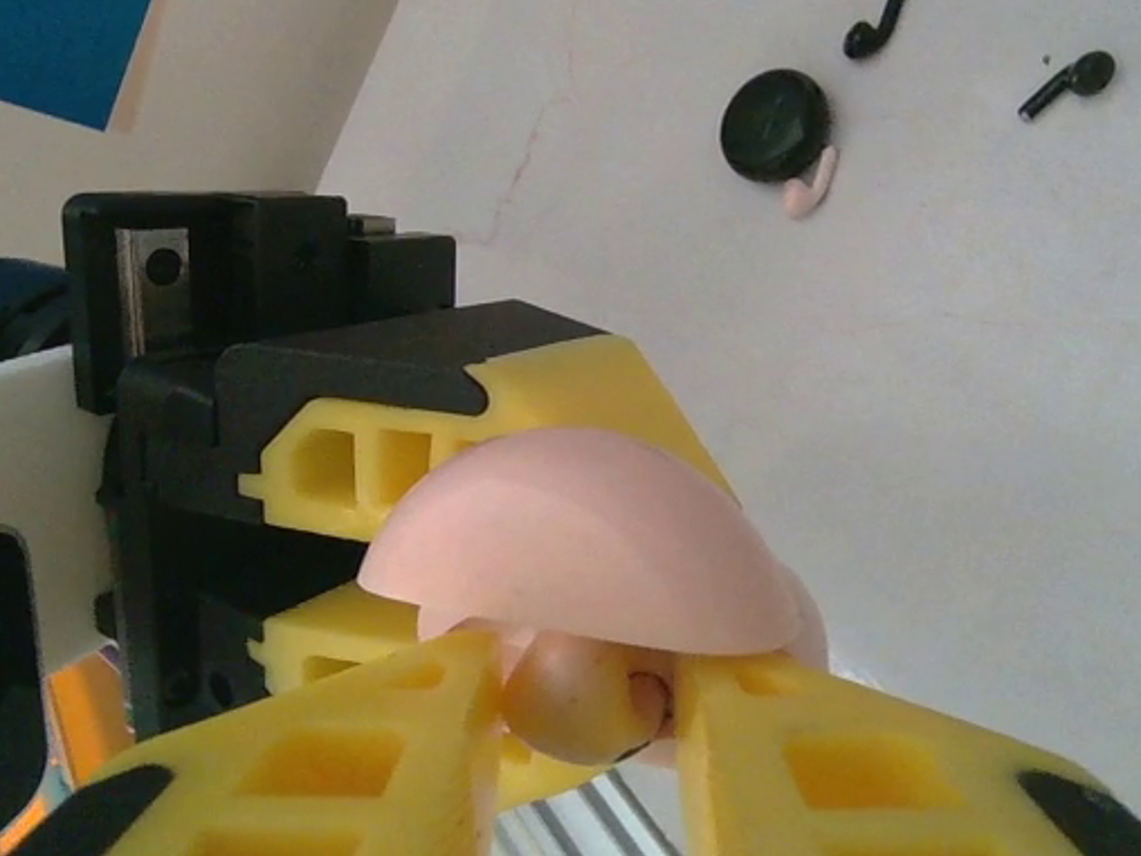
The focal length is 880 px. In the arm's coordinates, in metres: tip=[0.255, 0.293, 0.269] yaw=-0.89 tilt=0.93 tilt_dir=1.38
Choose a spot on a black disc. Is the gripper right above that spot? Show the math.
Black disc: at (776, 122)
Spot straight below the gripper: (592, 673)
Gap right in the picture ≈ -0.100 m (measured in the arm's xy plane; from this camera angle, the point appears right of the landing spot)
Gap up in the picture ≈ 0.185 m
Picture right, in the arm's axes = (cos(yaw), sin(yaw)) = (cos(-0.89), sin(-0.89)) = (0.629, -0.777)
Picture up, in the arm's axes = (-sin(yaw), cos(yaw)) = (0.777, 0.629)
Move = gap right × picture right + gap up × picture up = -0.100 × (0.629, -0.777) + 0.185 × (0.777, 0.629) = (0.081, 0.194) m
Target = tip + move = (0.255, 0.293) + (0.081, 0.194) = (0.336, 0.487) m
Length of the move = √(0.081² + 0.194²) = 0.210 m
Lined up (within 0.02 m)? 0.210 ≥ 0.02, so no
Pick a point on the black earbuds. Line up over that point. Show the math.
Black earbuds: at (868, 37)
Spot straight below the gripper: (592, 673)
Gap right in the picture ≈ -0.062 m (measured in the arm's xy plane; from this camera angle, the point appears right of the landing spot)
Gap up in the picture ≈ 0.215 m
Picture right, in the arm's axes = (cos(yaw), sin(yaw)) = (cos(-0.89), sin(-0.89)) = (0.629, -0.777)
Picture up, in the arm's axes = (-sin(yaw), cos(yaw)) = (0.777, 0.629)
Move = gap right × picture right + gap up × picture up = -0.062 × (0.629, -0.777) + 0.215 × (0.777, 0.629) = (0.128, 0.183) m
Target = tip + move = (0.255, 0.293) + (0.128, 0.183) = (0.383, 0.476) m
Length of the move = √(0.128² + 0.183²) = 0.223 m
Lined up already (within 0.02 m)? 0.223 ≥ 0.02, so no
